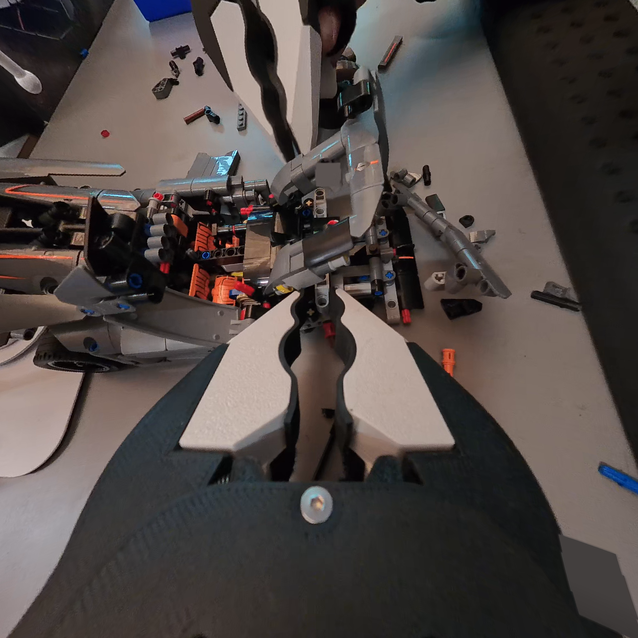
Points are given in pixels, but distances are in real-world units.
**Question:** How long would a straight line from pixel x=277, y=224 to pixel x=588, y=372 be? No need to be exact. Use a full sentence.
**Answer:** The distance of pixel x=277, y=224 from pixel x=588, y=372 is about 7 inches.

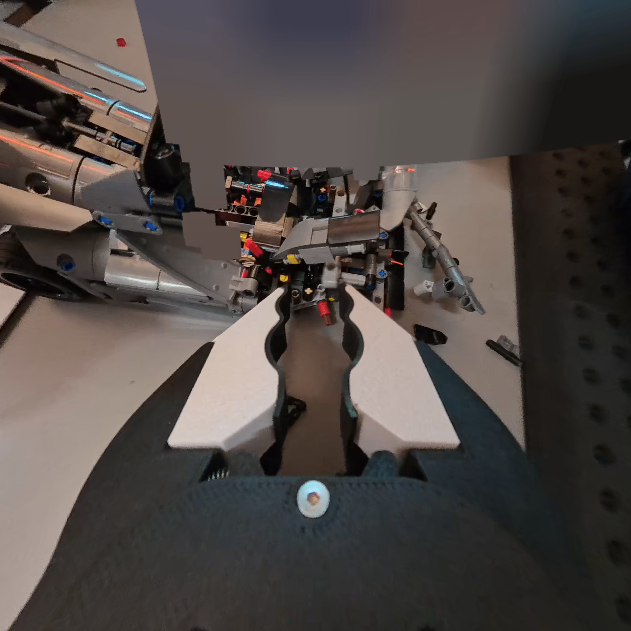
**Question:** How long would a straight line from pixel x=625, y=393 to pixel x=580, y=370 be? No need to be exact. Use a full sentence.
**Answer:** The distance of pixel x=625, y=393 from pixel x=580, y=370 is about 1 inch.

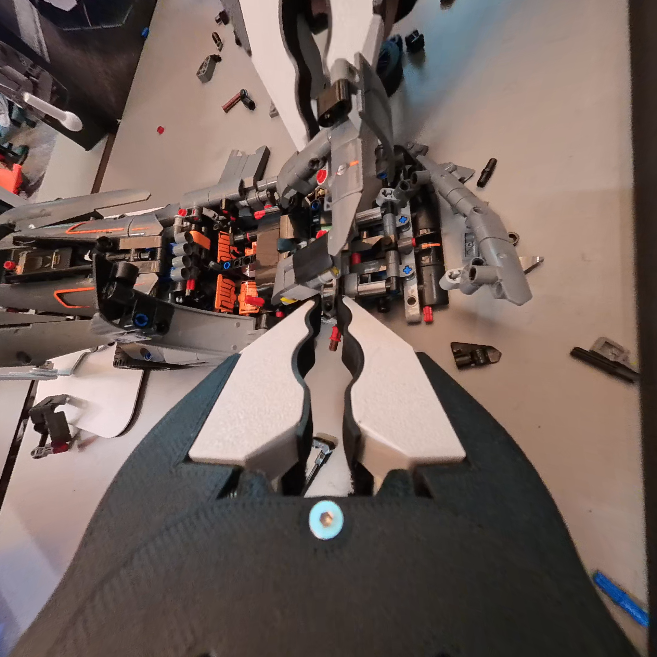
**Question:** How long would a straight line from pixel x=590, y=470 to pixel x=476, y=265 be? No need to be exact. Use a full sentence.
**Answer:** The distance of pixel x=590, y=470 from pixel x=476, y=265 is about 4 inches.

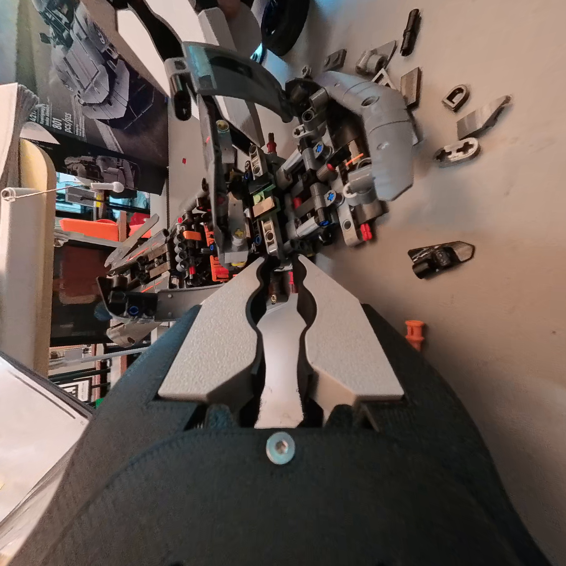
**Question:** How long would a straight line from pixel x=548, y=387 to pixel x=229, y=390 be? No need to be exact. Use a full sentence.
**Answer:** The distance of pixel x=548, y=387 from pixel x=229, y=390 is about 4 inches.

